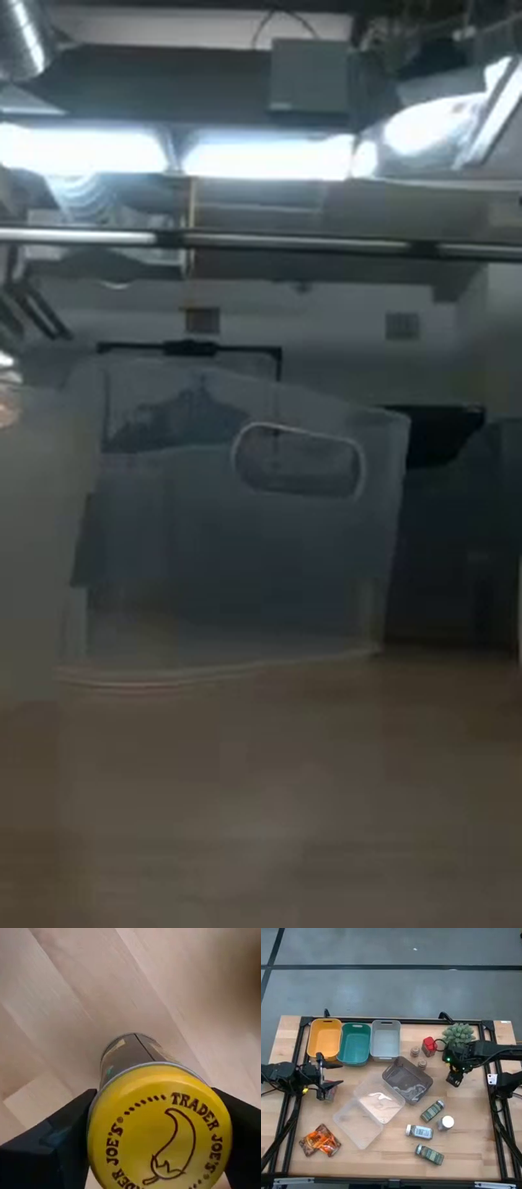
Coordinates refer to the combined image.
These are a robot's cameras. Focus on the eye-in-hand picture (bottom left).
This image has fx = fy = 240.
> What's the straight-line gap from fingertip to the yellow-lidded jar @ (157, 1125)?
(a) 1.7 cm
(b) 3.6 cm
b
